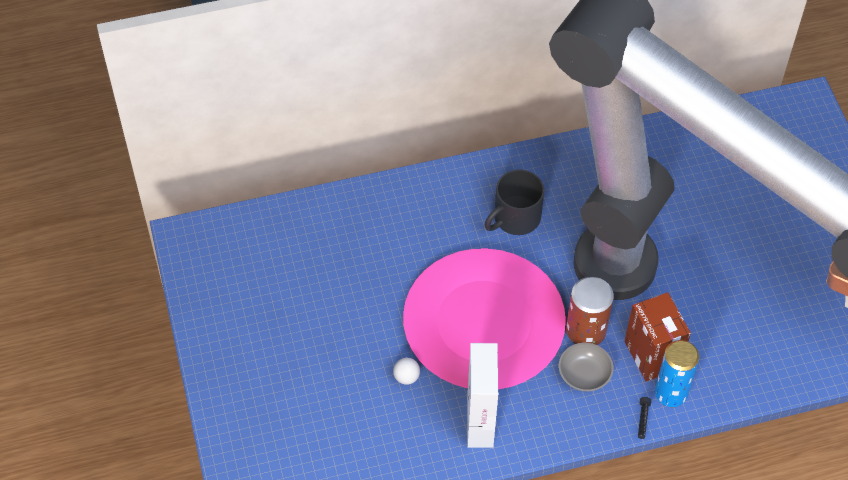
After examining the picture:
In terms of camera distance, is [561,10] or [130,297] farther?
[130,297]

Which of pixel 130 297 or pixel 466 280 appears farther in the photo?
pixel 130 297

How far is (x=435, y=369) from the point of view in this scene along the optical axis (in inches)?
104.74

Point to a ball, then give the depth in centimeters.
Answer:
[406,371], 262.9 centimeters

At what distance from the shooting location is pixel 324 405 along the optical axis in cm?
264.2

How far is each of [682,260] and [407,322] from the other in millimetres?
479

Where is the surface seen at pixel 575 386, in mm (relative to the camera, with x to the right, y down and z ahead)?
(242, 234, 2649)

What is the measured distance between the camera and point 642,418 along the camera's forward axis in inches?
103.03

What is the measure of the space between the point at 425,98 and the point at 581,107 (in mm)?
332

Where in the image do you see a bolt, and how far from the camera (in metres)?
(643, 416), 2.617 metres

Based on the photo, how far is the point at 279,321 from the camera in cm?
272.3

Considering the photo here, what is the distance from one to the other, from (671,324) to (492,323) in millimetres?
304

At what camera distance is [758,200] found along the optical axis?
9.363 ft

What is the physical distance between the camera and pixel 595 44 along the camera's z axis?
2268mm

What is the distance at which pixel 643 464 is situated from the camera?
11.231 feet

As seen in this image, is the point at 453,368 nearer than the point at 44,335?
Yes

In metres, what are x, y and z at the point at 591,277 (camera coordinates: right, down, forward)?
(0.265, 0.059, 2.629)

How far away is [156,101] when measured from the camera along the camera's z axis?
278.8 centimetres

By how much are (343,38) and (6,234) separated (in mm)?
1273
